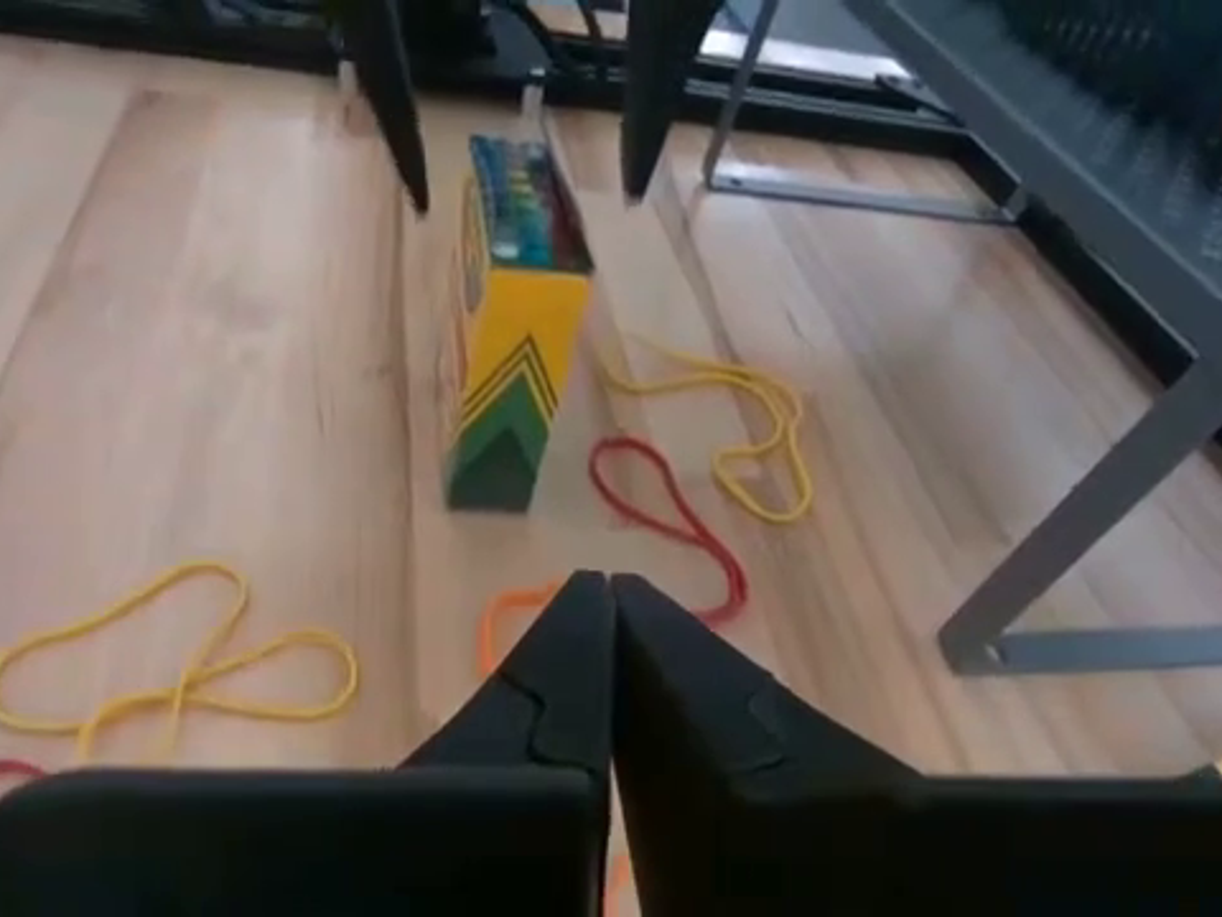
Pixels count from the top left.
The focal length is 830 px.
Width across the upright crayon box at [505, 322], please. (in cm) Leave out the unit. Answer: 2.9
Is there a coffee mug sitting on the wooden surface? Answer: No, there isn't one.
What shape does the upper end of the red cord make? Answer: It makes a narrow teardrop-shaped loop.
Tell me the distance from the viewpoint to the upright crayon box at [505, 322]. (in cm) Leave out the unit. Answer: 21.9
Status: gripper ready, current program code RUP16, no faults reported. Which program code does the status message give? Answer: It gives RUP16.
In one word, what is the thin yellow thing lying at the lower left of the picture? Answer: String
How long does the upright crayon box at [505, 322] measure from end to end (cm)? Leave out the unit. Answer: 11.7
